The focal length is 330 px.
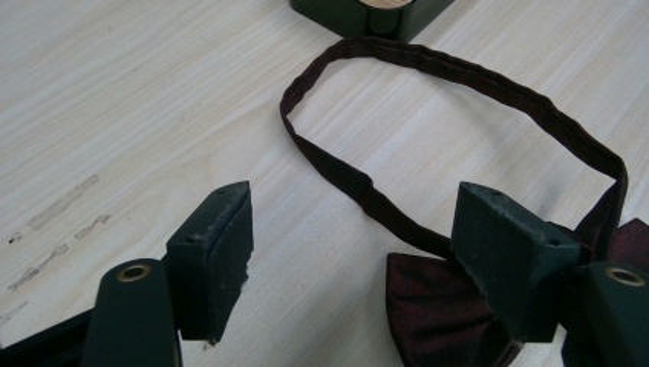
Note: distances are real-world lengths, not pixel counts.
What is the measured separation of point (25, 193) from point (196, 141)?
94 mm

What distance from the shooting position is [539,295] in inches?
2.70

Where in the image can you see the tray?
[368, 12]

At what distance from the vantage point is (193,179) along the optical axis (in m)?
0.173

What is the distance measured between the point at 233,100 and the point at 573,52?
0.664 feet

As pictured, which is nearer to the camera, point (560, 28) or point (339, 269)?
point (339, 269)

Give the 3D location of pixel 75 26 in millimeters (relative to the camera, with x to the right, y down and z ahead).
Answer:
(-180, -114, 238)

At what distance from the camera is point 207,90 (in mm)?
201

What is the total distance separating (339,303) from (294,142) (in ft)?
0.273

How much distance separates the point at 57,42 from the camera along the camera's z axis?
23.2cm

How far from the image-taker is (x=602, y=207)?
0.485 ft

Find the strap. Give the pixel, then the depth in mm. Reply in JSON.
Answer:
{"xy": [459, 75], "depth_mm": 187}

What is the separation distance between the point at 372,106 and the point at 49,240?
0.180 meters

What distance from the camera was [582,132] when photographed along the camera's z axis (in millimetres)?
164

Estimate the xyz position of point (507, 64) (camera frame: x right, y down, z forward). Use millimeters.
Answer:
(107, -70, 194)

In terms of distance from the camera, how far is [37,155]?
0.615ft

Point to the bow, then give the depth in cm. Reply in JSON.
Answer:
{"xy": [437, 305], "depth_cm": 13.4}

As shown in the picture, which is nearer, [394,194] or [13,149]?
[394,194]

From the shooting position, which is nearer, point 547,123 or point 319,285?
point 319,285

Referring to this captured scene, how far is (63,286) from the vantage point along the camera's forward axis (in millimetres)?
152
